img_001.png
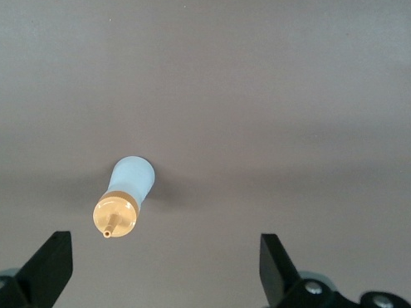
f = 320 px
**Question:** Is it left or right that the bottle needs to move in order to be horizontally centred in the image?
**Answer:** Right

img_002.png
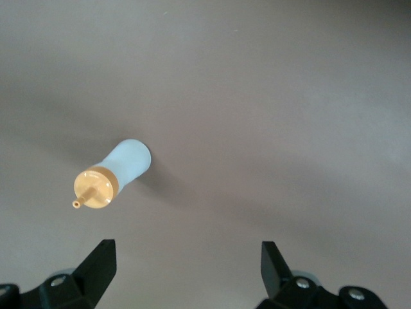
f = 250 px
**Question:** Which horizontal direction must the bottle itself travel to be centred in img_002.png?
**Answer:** Right

